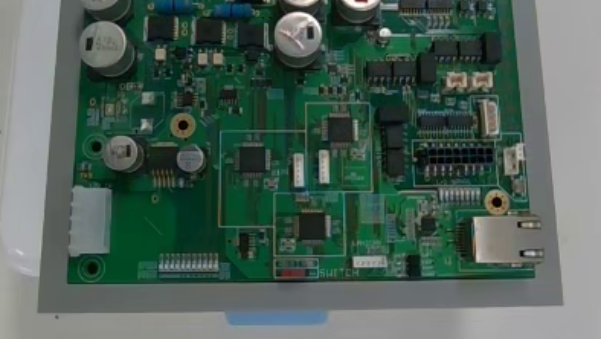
Give the depth of the white header at (90, 219) relative to the camera. (in cm) A rough figure will do.
Answer:
21
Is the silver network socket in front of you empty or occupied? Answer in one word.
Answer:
Empty
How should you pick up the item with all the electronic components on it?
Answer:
Hold it gently by its edges.
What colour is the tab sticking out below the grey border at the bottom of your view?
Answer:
The tab is light blue.
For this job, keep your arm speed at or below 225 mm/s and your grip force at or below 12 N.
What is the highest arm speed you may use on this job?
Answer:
Your arm speed may be at most 225 mm/s.
